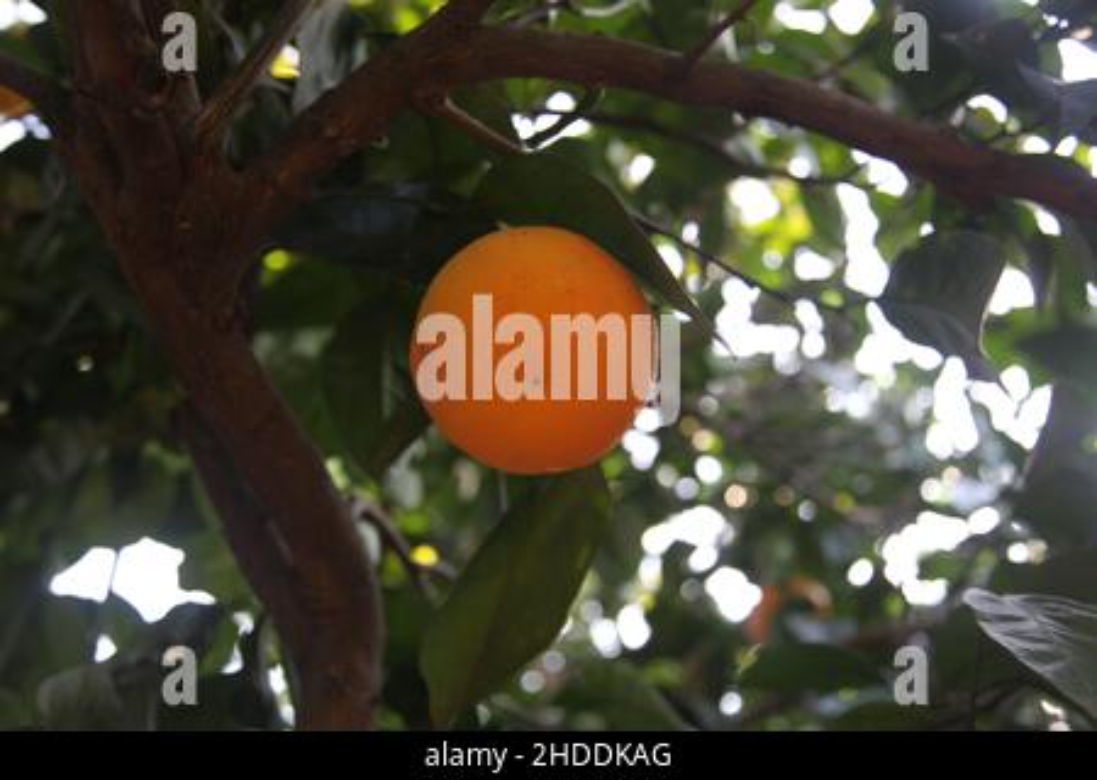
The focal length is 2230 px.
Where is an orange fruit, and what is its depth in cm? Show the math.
Location: (535, 381)
Opposite edges: (525, 227), (539, 471)
Size in the image = sqrt((539 - 525)^2 + (471 - 227)^2) = 244 px
Physical size ≈ 6.7 cm
Depth = focal length * physical size / size in the image = 2230 * 6.7 / 244 = 61.2 cm
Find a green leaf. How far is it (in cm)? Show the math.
Location: (515, 591)
Opposite edges: (432, 717), (598, 469)
Size in the image = sqrt((598 - 432)^2 + (717 - 469)^2) = 298 px
Physical size ≈ 9.7 cm
Depth = focal length * physical size / size in the image = 2230 * 9.7 / 298 = 72.6 cm
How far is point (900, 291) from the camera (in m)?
0.669
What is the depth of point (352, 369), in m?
0.773
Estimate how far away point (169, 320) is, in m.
0.642
